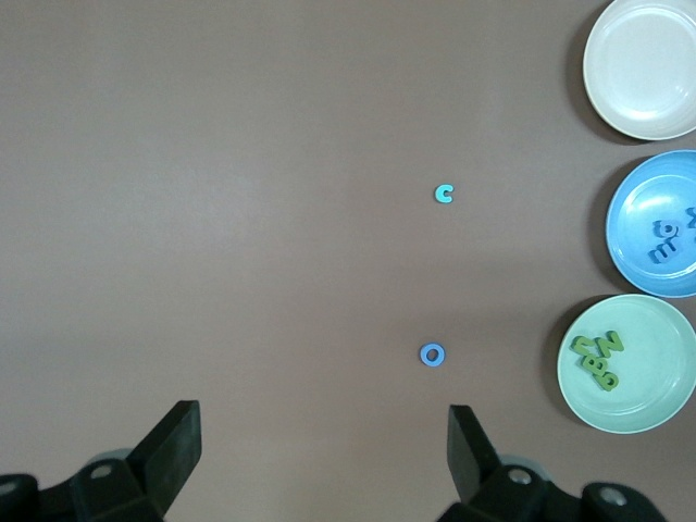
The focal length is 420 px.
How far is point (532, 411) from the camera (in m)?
0.608
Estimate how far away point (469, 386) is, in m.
0.604
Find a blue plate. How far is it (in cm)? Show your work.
Pixel: (650, 216)
Edge pixels: (650, 158), (650, 293)
Apparent span = 293 − 158 = 135 px
True span ≈ 18.1 cm
Depth = focal length × true span / apparent span = 420 × 18.1 / 135 = 56.3 cm
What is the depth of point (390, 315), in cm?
59.3
